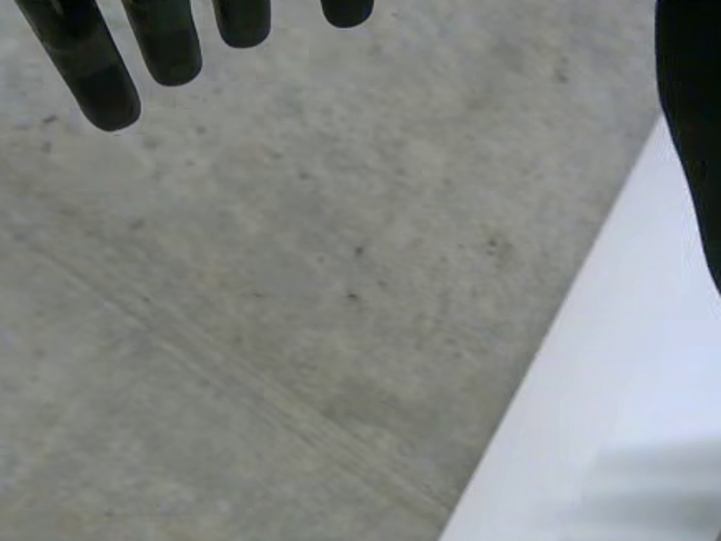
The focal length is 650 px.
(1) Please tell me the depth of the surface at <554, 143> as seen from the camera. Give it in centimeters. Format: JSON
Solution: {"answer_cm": 60.9}
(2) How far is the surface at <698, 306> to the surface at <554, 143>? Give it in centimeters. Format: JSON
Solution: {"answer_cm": 31.1}
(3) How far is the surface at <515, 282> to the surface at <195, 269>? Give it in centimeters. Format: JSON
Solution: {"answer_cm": 26.4}
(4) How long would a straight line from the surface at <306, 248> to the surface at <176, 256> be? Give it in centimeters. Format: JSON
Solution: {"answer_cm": 10.0}
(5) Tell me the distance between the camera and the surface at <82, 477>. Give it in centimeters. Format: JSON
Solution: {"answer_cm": 43.5}
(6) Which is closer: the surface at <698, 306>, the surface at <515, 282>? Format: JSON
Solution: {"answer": "surface at <698, 306>"}
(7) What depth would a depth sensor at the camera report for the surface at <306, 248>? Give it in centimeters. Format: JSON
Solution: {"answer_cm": 52.2}
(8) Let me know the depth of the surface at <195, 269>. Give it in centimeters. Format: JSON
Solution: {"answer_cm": 49.7}
